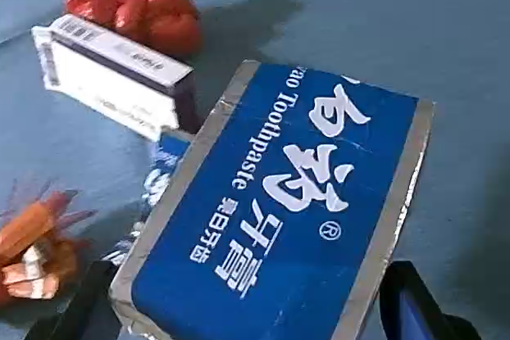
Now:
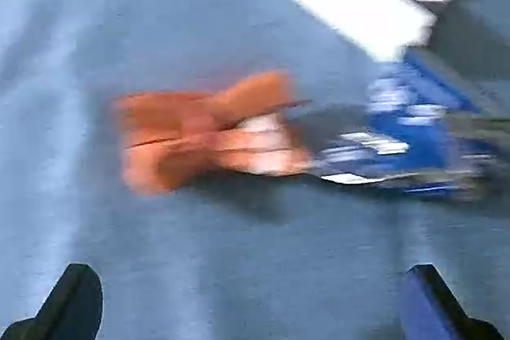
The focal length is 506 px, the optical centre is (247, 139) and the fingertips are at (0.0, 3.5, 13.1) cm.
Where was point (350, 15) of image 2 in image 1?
[126, 111]
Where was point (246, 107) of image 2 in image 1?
[18, 242]
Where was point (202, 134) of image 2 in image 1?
out of view
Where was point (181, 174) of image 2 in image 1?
out of view
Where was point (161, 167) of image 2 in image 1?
out of view
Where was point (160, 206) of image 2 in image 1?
out of view
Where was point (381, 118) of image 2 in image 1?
[152, 211]
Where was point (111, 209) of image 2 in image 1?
out of view
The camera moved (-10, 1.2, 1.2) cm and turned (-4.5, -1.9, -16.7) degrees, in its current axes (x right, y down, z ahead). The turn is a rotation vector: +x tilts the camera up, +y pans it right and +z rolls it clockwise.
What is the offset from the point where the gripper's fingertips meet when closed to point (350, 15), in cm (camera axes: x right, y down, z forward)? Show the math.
In image 1: (126, 111)
Lens distortion: small
With the camera's turn undone = (126, 111) rotated by (4.5, 1.9, 16.7) degrees = (161, 40)
Shift in x = 161 − 350 = -189 px
Pixels from centre = 161 − 247 = -86 px
Depth = (focal length × move right − pixels from centre × move ahead) ÷ shift = (506 × (-10) − (-86) × 1.2) ÷ (-189) = (-5060 − (-103.2)) ÷ (-189) = -4956.8 ÷ (-189) = 26.2 cm
Right of the camera ≈ 5.6 cm
Down from the camera ≈ -6.7 cm
From the fingertips = (right, down, depth) − fingertips = (5.6, -6.7, 26.2) − (0.0, 3.5, 13.1) = (5.6, -10.2, 13.1) cm
Between the fingers? no
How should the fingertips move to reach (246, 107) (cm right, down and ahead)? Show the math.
In image 1: (18, 242)
Lens distortion: too large to triangulate
Depth by eye ≈ 19.3 cm
Right of the camera = (x − centre x) × depth ÷ focal length = (246 − 247) × 19.3 ÷ 506 = 0.0 cm
Down from the camera = (y − centre y) × depth ÷ focal length = (107 − 139) × 19.3 ÷ 506 = -1.2 cm
From the fingertips = (right, down, depth) − fingertips = (0.0, -1.2, 19.3) − (0.0, 3.5, 13.1) = (0.0, -4.7, 6.2) cm
Between the fingers? no
